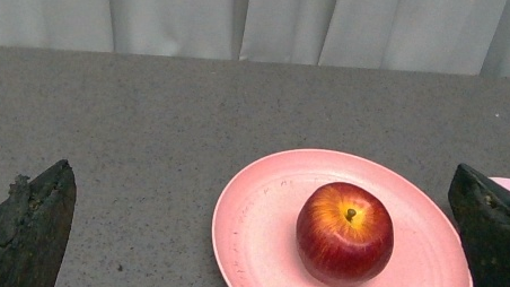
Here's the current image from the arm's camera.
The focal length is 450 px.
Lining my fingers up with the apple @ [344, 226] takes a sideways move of 8.9 cm right.
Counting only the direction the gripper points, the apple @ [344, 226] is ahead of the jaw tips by 17.2 cm.
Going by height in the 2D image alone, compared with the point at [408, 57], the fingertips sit lower.
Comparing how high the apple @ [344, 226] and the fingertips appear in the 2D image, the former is lower.
